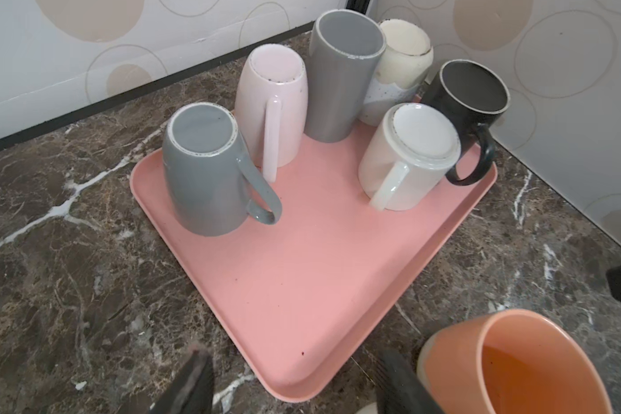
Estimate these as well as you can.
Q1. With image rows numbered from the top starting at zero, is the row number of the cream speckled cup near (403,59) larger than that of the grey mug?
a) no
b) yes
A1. a)

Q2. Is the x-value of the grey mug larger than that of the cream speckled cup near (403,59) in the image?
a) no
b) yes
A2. a)

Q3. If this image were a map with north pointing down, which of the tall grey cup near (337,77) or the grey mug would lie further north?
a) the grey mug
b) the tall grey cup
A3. a)

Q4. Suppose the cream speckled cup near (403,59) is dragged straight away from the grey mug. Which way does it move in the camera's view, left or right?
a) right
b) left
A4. a)

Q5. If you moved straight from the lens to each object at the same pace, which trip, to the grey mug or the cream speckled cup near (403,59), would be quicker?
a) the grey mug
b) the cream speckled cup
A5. a)

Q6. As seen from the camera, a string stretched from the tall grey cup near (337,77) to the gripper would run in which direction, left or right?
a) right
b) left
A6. b)

